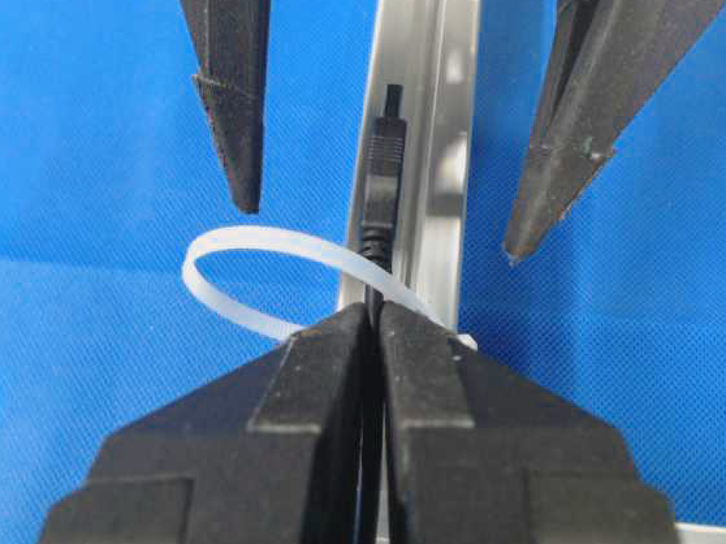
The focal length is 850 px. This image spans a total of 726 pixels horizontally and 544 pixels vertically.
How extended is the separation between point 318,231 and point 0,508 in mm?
110

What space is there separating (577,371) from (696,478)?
40 millimetres

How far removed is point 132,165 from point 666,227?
158 mm

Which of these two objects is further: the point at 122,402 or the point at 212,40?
the point at 122,402

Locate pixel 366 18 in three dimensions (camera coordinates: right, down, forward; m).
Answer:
(0.001, -0.083, 0.279)

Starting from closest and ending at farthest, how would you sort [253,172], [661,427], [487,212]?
[253,172] < [661,427] < [487,212]

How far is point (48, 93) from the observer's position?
0.875 ft

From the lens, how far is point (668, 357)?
226mm

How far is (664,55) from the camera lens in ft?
0.356

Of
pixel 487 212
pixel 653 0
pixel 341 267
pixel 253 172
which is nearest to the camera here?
pixel 653 0

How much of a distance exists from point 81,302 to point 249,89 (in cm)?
12.6

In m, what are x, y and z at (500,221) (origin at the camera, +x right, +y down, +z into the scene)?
(0.040, -0.015, 0.246)

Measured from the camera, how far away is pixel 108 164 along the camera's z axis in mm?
255

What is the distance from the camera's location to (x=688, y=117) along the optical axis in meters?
0.263

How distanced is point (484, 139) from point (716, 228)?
0.238 ft

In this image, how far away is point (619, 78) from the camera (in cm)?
11.3

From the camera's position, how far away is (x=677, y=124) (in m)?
0.262

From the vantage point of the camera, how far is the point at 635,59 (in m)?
0.110

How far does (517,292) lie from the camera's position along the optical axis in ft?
0.772

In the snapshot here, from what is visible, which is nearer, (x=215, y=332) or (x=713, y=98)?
(x=215, y=332)

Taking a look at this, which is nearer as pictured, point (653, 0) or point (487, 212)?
point (653, 0)

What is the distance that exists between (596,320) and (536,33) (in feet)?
0.338

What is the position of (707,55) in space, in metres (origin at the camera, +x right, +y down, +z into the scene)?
(0.111, -0.070, 0.273)
